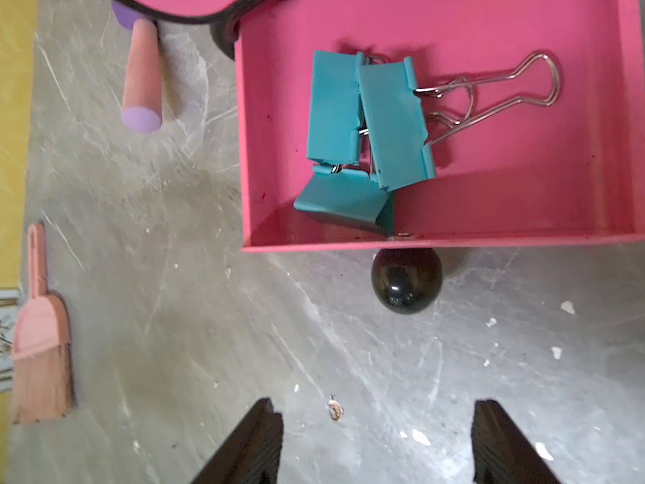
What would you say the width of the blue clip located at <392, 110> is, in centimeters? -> 2.5 cm
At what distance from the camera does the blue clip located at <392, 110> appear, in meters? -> 0.160 m
